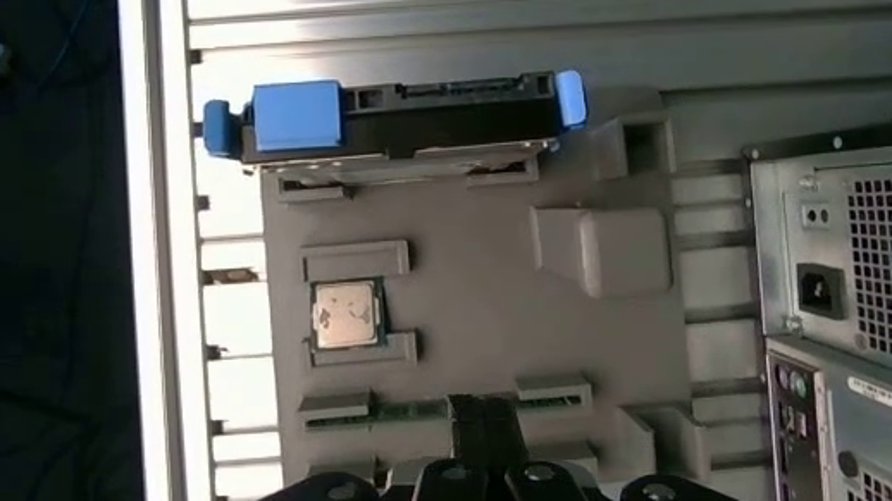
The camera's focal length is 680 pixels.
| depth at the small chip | 34.8 centimetres |
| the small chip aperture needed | 3.4 centimetres |
